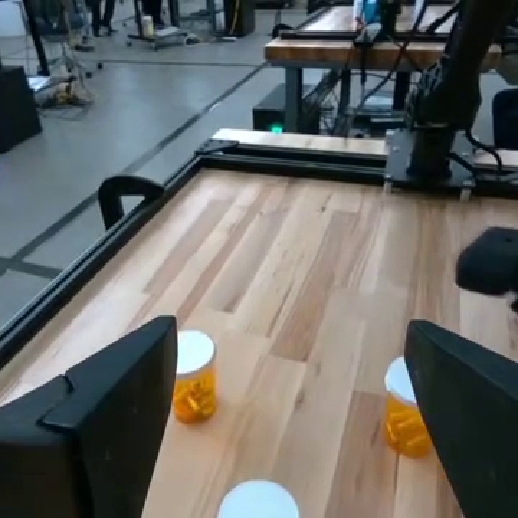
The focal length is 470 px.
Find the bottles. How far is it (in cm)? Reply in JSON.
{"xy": [193, 377], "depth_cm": 34.5}
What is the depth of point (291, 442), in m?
0.361
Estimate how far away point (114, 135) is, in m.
3.311
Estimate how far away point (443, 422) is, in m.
0.090
